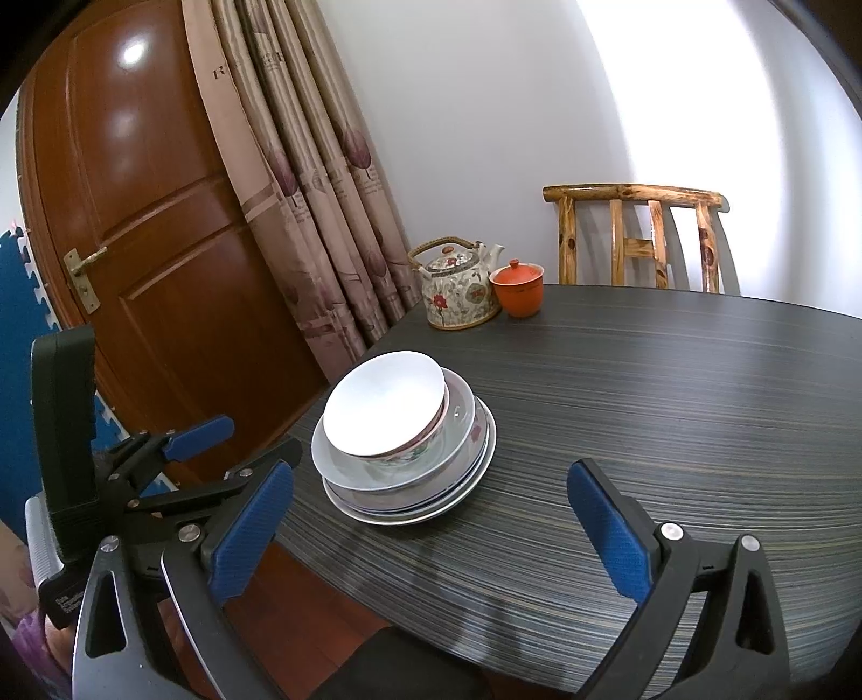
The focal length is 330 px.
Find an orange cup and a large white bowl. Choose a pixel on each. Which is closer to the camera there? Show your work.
Orange cup: at (519, 285), depth ~ 46.7 cm
Large white bowl: at (390, 397), depth ~ 27.8 cm
Depths: 27.8 < 46.7
Closer to the camera: large white bowl
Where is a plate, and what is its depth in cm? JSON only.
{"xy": [444, 504], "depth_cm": 24.8}
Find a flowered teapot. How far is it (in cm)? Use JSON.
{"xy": [459, 297], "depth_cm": 51.0}
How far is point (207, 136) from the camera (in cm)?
61.4
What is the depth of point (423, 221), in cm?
91.0
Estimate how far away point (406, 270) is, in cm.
101.3
